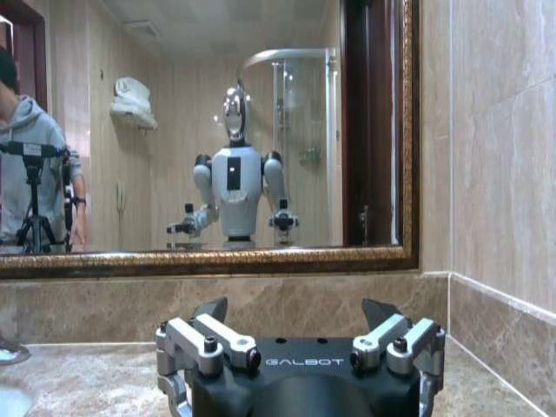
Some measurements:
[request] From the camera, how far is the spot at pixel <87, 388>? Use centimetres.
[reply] I'd estimate 55.9 centimetres.
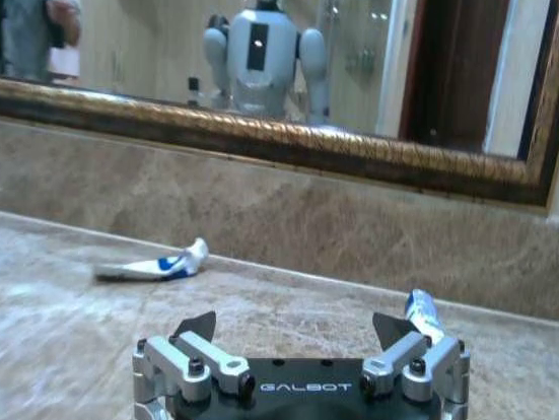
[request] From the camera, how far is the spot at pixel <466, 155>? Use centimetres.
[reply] I'd estimate 48.4 centimetres.
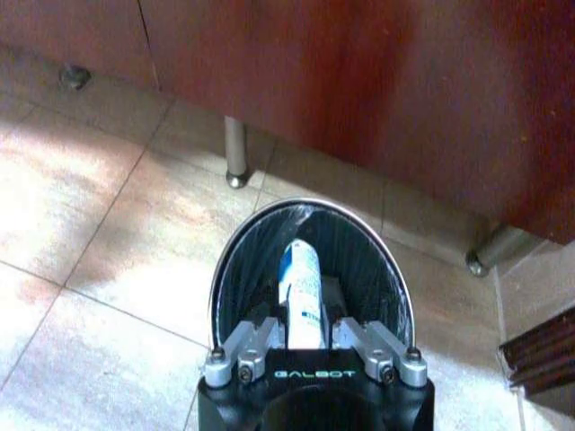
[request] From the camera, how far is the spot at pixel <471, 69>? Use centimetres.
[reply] I'd estimate 38.6 centimetres.
